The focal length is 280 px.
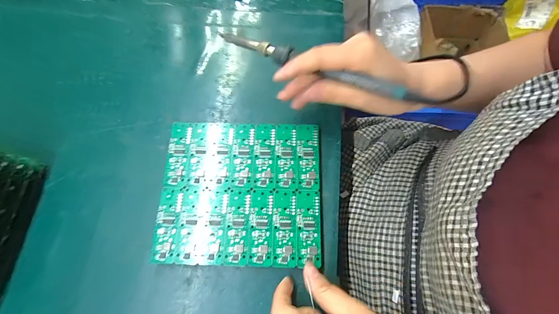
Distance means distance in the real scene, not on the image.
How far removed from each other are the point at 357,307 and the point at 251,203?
123 millimetres

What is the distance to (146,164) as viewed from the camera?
0.290 meters

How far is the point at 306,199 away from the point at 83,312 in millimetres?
218

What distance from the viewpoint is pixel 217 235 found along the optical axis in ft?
0.843

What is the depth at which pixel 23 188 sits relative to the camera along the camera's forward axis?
277mm

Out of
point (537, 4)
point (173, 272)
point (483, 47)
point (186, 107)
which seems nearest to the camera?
point (173, 272)

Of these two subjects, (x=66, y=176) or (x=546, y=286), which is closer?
(x=546, y=286)

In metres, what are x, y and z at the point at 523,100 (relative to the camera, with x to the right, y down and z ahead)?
(0.184, -0.042, 0.213)

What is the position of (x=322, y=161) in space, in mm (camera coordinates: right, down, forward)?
(44, 4, 289)

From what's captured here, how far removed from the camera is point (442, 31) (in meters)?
1.015

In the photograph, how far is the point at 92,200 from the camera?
27.7cm

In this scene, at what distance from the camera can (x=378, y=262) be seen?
28.5 cm

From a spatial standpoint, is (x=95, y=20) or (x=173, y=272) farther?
(x=95, y=20)

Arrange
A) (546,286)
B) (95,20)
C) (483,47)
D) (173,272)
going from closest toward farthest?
(546,286) → (173,272) → (95,20) → (483,47)

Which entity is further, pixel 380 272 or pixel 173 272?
pixel 380 272

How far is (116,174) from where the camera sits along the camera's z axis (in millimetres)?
285

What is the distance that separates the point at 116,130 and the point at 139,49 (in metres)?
0.107

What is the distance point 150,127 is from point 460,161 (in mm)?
292

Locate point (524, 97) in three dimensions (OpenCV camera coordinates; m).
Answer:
(0.184, -0.045, 0.212)

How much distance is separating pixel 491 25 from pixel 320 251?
1139 mm

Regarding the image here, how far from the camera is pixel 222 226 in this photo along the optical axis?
0.260 metres

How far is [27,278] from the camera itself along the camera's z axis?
10.12 inches

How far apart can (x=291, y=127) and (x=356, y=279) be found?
0.176 metres
